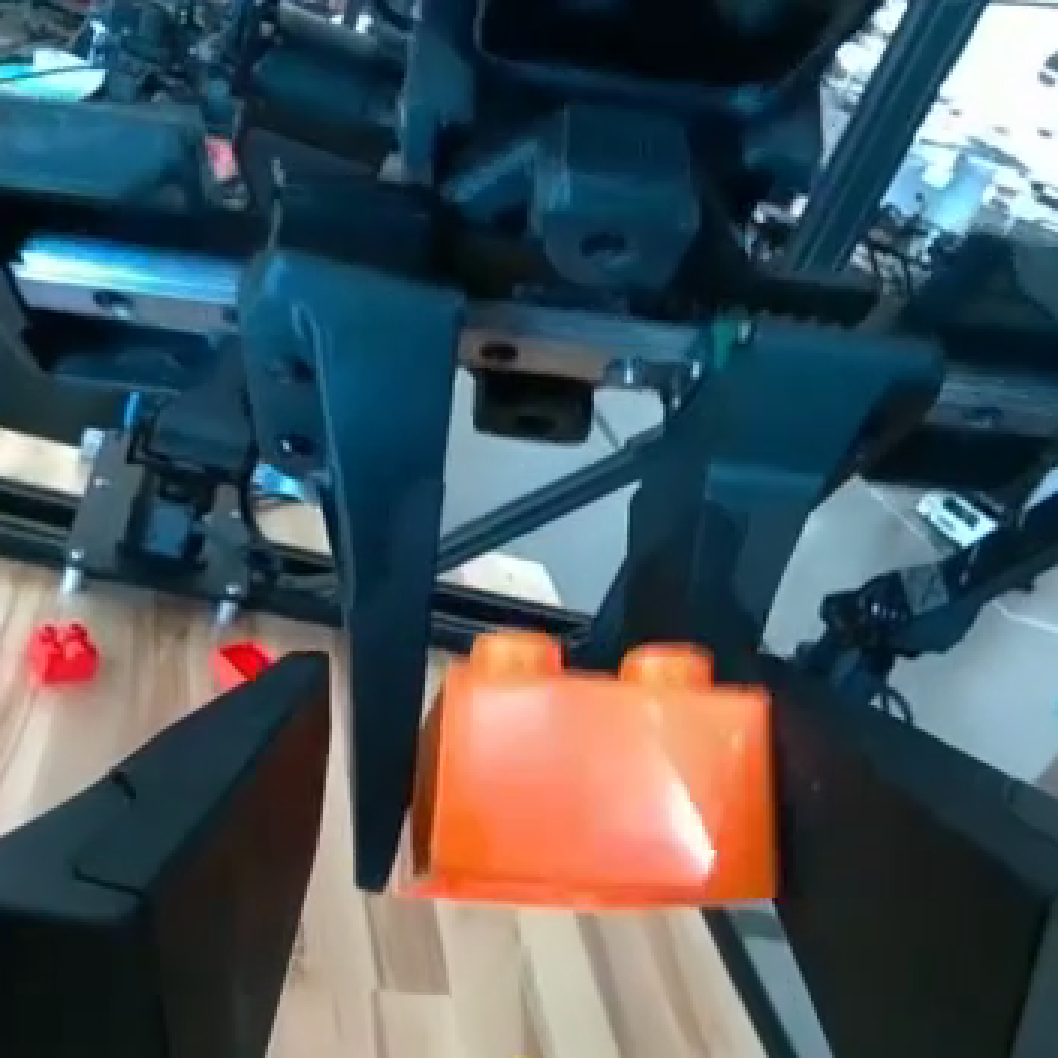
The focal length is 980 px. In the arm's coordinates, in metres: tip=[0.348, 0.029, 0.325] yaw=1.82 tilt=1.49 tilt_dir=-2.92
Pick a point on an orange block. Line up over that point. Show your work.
Orange block: at (592, 779)
Where the gripper would land: (545, 704)
Gap right in the image ≈ 0.005 m
Gap up in the image ≈ -0.008 m
Image right, in the arm's axes = (cos(yaw), sin(yaw)) = (cos(1.82), sin(1.82)) = (-0.247, 0.969)
Image up, in the arm's axes = (-sin(yaw), cos(yaw)) = (-0.969, -0.247)
Move = gap right × image right + gap up × image up = 0.005 × (-0.247, 0.969) + (-0.008) × (-0.969, -0.247) = (0.007, 0.007) m
New position = tip + move = (0.348, 0.029) + (0.007, 0.007) = (0.355, 0.036) m
Distance to move = √(0.007² + 0.007²) = 0.010 m
Lined up to begin with (within 0.02 m)? 0.010 < 0.02, so yes
